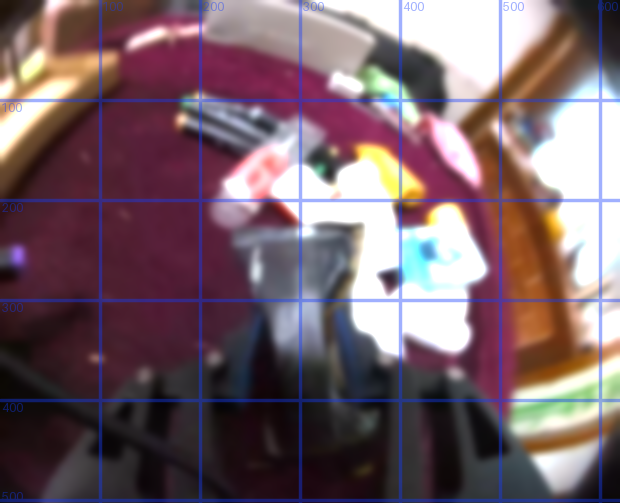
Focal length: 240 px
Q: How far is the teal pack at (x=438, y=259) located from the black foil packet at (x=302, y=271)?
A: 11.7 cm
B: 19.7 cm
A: A: 11.7 cm
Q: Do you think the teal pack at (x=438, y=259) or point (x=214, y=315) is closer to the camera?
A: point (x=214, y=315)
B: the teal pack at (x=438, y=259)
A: A: point (x=214, y=315)
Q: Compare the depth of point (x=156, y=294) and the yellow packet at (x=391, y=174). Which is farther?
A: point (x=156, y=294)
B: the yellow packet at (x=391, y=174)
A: B: the yellow packet at (x=391, y=174)
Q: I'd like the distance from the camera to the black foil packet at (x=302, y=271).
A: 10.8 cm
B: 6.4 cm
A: A: 10.8 cm
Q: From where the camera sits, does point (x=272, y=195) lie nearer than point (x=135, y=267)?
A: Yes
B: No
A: B: No
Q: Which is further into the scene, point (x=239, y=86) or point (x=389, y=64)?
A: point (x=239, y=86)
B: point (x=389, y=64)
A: B: point (x=389, y=64)
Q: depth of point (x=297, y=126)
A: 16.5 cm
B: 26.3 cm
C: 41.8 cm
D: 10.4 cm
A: A: 16.5 cm
